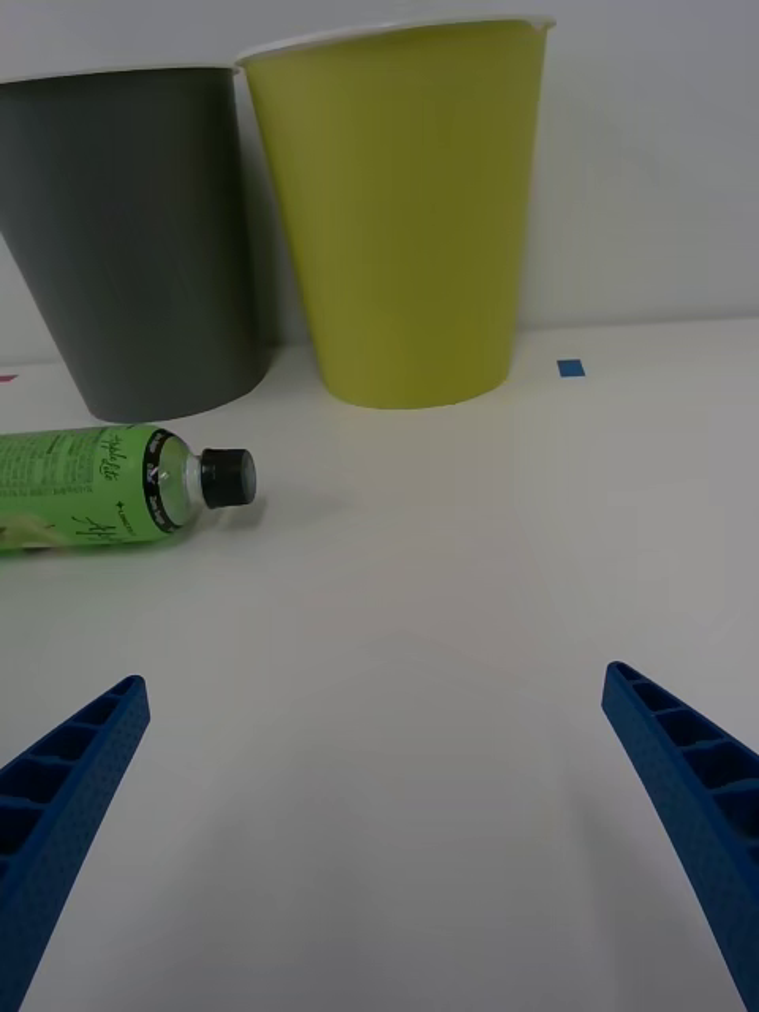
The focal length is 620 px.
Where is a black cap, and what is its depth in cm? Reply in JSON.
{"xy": [220, 476], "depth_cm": 32.0}
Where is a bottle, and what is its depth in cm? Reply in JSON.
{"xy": [114, 483], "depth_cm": 30.6}
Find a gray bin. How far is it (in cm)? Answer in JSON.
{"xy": [130, 223], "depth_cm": 40.7}
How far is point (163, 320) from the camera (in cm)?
45.0
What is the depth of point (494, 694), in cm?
23.5
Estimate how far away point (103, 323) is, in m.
0.444
